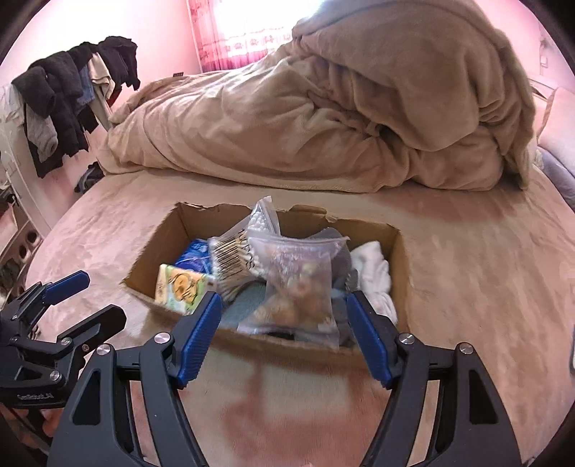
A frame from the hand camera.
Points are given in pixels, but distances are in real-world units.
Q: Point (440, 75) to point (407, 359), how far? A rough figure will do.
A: 29 centimeters
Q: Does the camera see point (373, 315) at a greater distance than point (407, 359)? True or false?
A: true
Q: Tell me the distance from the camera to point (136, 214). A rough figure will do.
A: 37 centimeters
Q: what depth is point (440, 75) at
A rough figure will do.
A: 16 centimeters
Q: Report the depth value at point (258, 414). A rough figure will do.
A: 15 centimeters
